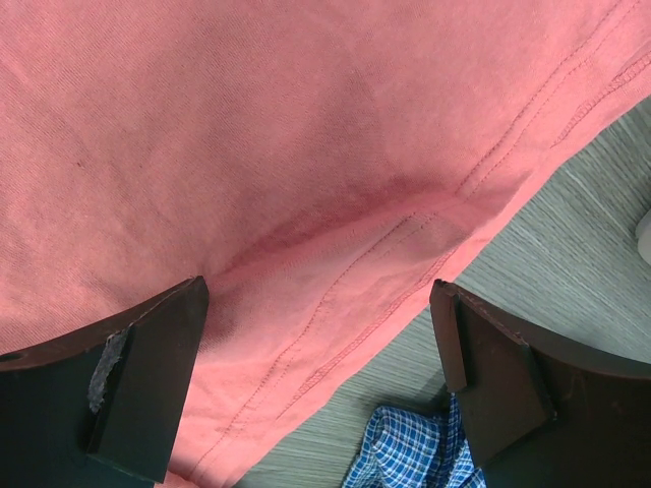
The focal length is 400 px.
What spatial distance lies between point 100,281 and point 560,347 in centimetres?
14.4

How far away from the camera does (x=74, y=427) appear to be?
7.2 cm

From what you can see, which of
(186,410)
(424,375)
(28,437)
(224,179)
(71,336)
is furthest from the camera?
(424,375)

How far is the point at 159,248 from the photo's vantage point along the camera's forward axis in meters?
0.143

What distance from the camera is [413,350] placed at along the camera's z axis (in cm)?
21.6

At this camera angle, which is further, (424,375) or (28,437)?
(424,375)

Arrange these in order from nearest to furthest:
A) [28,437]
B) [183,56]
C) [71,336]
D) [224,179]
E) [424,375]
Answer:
[28,437]
[71,336]
[183,56]
[224,179]
[424,375]

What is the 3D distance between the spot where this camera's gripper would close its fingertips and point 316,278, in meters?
0.019

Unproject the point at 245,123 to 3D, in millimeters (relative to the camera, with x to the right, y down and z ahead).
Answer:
(-27, -40, 133)

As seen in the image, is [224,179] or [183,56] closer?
[183,56]

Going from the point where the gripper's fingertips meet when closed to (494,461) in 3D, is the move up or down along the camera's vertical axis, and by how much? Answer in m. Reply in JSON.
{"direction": "down", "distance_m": 0.037}

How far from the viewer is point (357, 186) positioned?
157 mm

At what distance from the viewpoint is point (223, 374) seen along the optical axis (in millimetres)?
180

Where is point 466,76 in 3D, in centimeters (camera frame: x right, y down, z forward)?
(5.3, -6.4, 15.1)

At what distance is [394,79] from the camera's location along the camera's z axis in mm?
143

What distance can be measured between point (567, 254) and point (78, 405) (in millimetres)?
235

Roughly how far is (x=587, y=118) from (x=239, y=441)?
0.227 metres

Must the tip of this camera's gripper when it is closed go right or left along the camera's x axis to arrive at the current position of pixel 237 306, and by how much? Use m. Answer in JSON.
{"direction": "left", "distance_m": 0.032}

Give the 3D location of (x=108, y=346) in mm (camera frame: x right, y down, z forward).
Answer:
(-46, 22, 83)

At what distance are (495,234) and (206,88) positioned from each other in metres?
0.146

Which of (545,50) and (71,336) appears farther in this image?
(545,50)

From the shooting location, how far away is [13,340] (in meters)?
0.142

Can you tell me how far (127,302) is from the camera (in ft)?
0.489

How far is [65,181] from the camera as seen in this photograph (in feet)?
0.406

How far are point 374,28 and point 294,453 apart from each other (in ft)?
0.708

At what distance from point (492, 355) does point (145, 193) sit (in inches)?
4.60

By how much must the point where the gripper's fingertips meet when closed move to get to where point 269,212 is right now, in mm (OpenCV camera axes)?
(-19, -30, 1)
